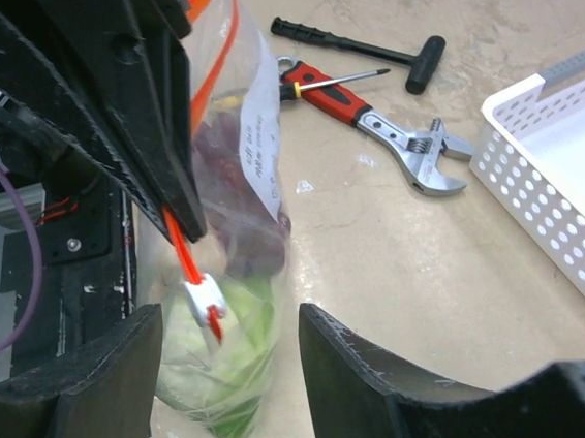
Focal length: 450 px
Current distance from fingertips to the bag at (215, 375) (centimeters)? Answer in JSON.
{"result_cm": 12.9}
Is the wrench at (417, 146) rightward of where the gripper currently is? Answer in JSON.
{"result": true}
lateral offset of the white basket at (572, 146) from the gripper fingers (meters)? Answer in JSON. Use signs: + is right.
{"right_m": 0.329}
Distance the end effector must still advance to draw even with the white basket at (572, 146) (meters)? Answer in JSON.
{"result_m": 0.262}
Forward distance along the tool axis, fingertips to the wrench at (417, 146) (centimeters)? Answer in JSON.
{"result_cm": 27.8}
